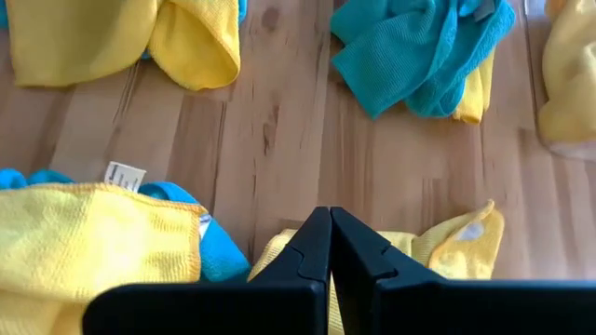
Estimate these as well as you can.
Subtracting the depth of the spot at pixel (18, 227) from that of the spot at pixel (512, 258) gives 148 mm.
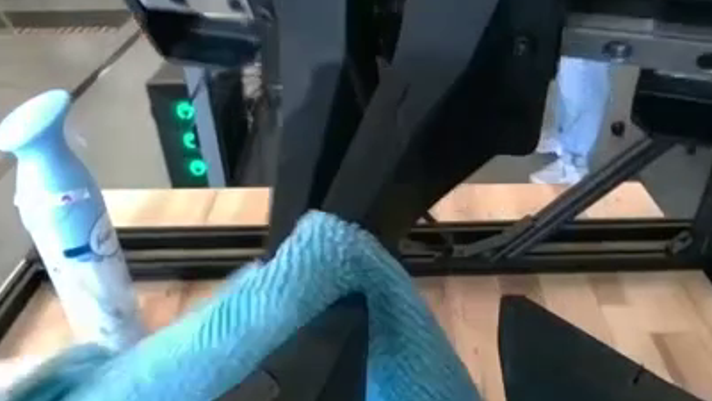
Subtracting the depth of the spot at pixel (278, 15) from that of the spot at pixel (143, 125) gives 2741 mm.
